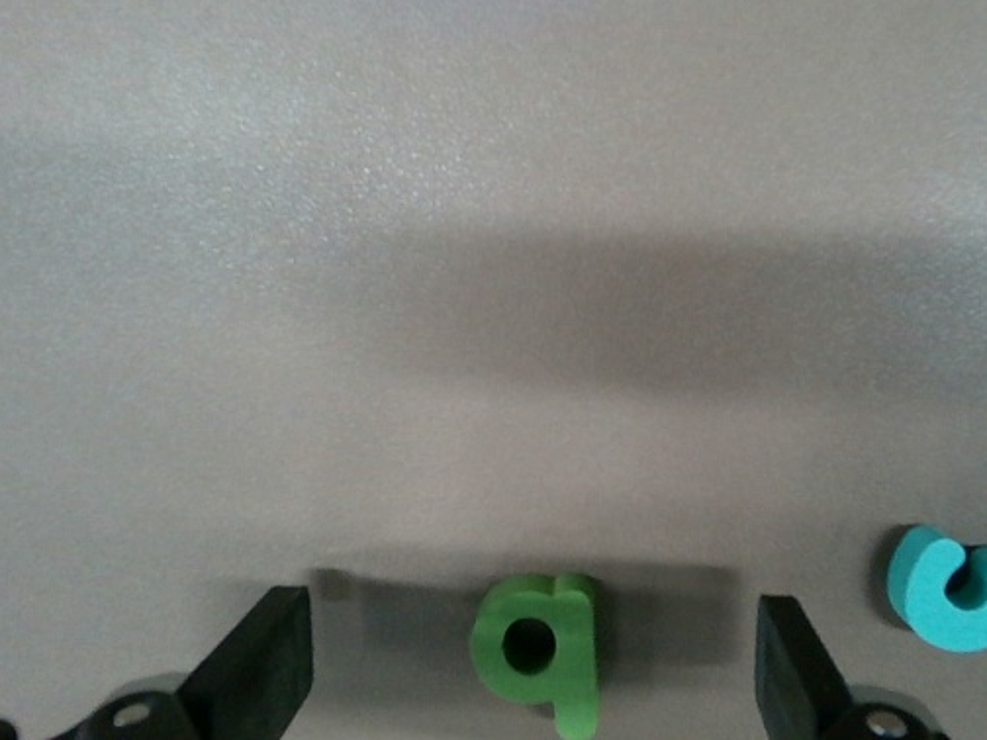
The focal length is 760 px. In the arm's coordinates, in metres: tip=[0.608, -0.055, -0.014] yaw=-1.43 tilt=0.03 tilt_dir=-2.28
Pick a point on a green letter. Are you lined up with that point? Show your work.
Green letter: at (533, 648)
Spot straight below the gripper: (534, 629)
Gap right in the picture ≈ 0.000 m
Gap up in the picture ≈ 0.001 m
Picture right, in the arm's axes = (cos(yaw), sin(yaw)) = (cos(-1.43), sin(-1.43)) = (0.140, -0.990)
Picture up, in the arm's axes = (-sin(yaw), cos(yaw)) = (0.990, 0.140)
Move = gap right × picture right + gap up × picture up = 0.000 × (0.140, -0.990) + 0.001 × (0.990, 0.140) = (0.001, 0.000) m
Target = tip + move = (0.608, -0.055) + (0.001, 0.000) = (0.609, -0.055) m
Distance to move = √(0.001² + 0.000²) = 0.001 m
Lined up (within 0.02 m)? 0.001 < 0.02, so yes
